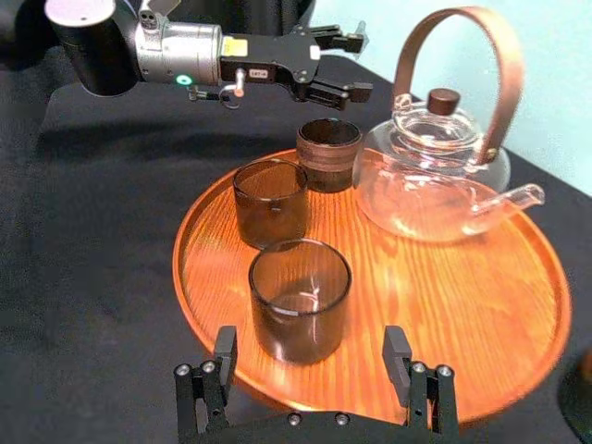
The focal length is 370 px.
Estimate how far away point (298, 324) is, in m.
0.209
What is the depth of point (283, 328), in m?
0.214
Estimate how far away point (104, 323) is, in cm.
27.5
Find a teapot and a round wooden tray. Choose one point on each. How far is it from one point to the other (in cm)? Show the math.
Teapot: pixel (430, 175), depth ~ 30.1 cm
Round wooden tray: pixel (482, 305), depth ~ 28.2 cm
Difference across the image ~ 11.0 cm
Depth difference = 30.1 - 28.2 = 1.9 cm
Straight-line distance = sqrt(difference across the image**2 + depth difference**2) = sqrt(11.0**2 + 1.9**2) = 11.2 cm
